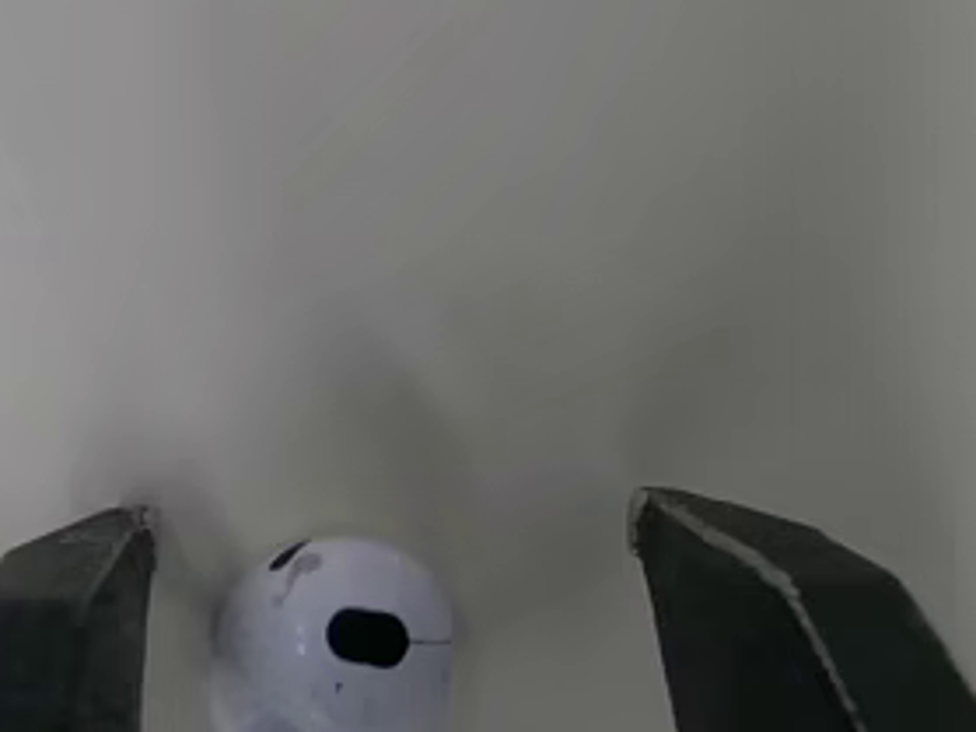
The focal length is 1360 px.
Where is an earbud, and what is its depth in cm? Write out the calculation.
Position in the image: (334, 639)
Opposite edges: (209, 704), (439, 728)
Apparent size = sqrt((439 - 209)**2 + (728 - 704)**2) = 231 px
Physical size ~ 1.8 cm
Distance from the camera = focal length * physical size / apparent size = 1360 * 1.8 / 231 = 10.6 cm
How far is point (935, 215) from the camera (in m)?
0.101
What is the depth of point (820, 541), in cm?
8.4
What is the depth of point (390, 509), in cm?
10.5
